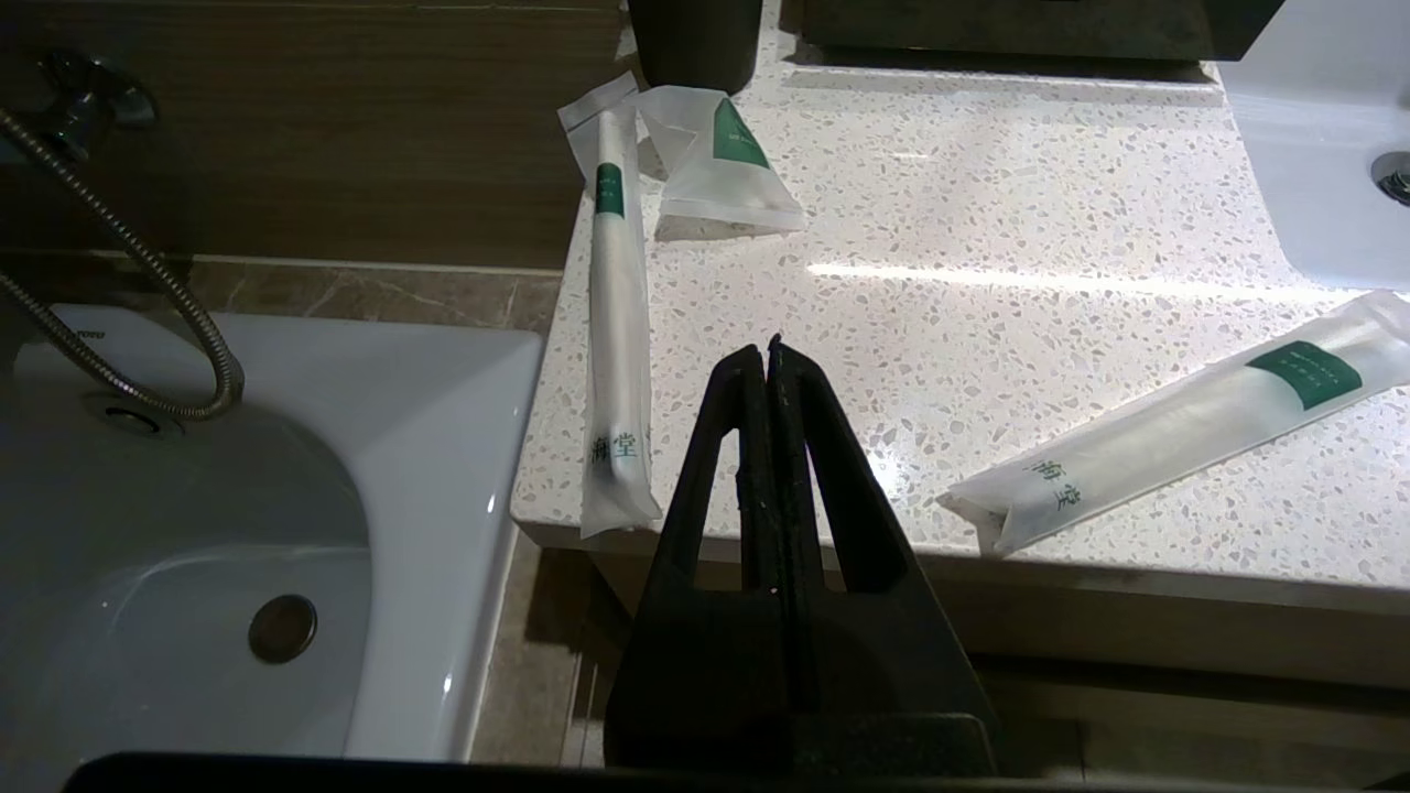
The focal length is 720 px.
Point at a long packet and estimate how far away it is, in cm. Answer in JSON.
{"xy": [1290, 381], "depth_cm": 26.2}
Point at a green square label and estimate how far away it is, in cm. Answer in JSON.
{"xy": [609, 174], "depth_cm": 30.7}
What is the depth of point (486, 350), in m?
0.577
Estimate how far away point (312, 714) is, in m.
0.828
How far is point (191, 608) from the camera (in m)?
0.883
